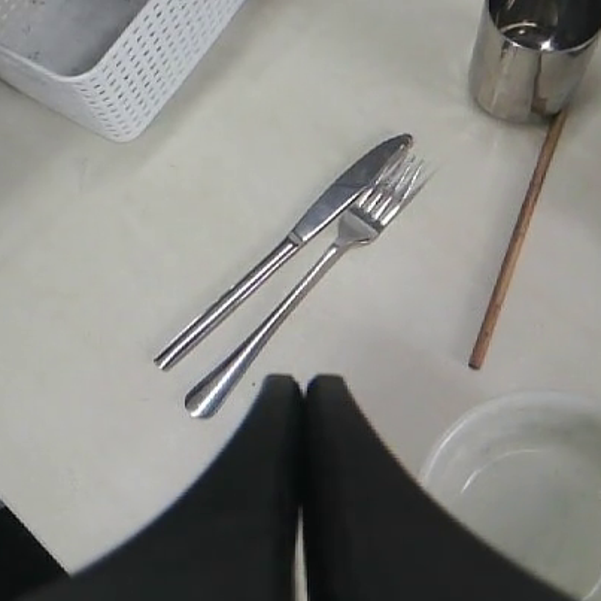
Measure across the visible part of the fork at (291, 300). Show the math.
True size ≈ 20.9 cm
Endpoints: (190, 412), (420, 159)
Size in pixels = √((420 - 190)² + (412 - 159)²) = 342 px
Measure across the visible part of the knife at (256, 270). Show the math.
True size ≈ 20.9 cm
Endpoints: (157, 362), (405, 134)
Size in pixels = √((405 - 157)² + (362 - 134)²) = 337 px
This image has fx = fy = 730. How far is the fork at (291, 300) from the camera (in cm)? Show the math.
Depth = focal length · true size / size in pixels = 730 · 20.9 / 342 = 44.6 cm
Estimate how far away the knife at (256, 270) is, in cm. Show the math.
Depth = focal length · true size / size in pixels = 730 · 20.9 / 337 = 45.3 cm
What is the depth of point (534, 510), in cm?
37.6
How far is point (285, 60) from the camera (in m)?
0.503
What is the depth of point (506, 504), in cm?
37.8
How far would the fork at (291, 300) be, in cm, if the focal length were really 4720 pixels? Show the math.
Depth = focal length · true size / size in pixels = 4720 · 20.9 / 342 = 288.4 cm
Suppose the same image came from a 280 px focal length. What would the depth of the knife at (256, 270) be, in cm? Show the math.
Depth = focal length · true size / size in pixels = 280 · 20.9 / 337 = 17.4 cm
